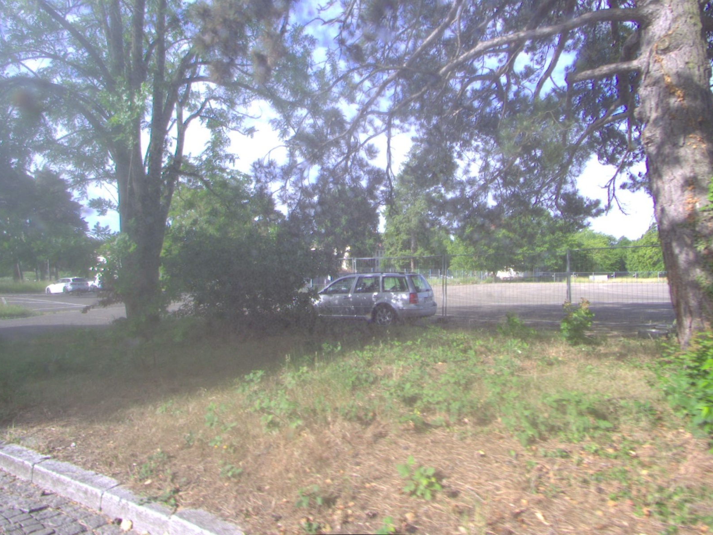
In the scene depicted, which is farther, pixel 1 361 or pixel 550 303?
pixel 550 303

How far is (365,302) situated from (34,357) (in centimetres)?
725

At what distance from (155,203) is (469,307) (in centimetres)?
1374

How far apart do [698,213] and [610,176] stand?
5245mm

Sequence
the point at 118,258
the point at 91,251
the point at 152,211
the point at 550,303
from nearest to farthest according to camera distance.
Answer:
the point at 118,258 < the point at 91,251 < the point at 152,211 < the point at 550,303

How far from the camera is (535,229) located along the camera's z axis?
12967mm

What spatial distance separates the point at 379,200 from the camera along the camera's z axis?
10077 millimetres

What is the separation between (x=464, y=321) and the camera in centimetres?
1348

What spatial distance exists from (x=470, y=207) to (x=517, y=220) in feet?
5.24

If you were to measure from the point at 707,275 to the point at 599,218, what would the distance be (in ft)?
27.4

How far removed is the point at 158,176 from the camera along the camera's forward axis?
901cm

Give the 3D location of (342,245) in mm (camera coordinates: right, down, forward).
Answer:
(-287, -428, 9016)

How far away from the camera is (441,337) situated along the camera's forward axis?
771 cm

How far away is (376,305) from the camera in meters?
11.5

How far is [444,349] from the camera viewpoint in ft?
22.3

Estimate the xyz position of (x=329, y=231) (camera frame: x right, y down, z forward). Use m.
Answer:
(-0.55, -0.69, 8.80)

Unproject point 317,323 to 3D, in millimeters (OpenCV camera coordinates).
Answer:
(-885, 1208, 9814)

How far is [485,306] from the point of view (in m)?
19.4

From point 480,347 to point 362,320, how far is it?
17.0 ft

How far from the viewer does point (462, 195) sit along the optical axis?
1238cm

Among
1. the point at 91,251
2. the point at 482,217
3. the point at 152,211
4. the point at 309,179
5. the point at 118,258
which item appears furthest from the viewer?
the point at 482,217

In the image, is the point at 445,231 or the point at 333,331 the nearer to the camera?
the point at 333,331
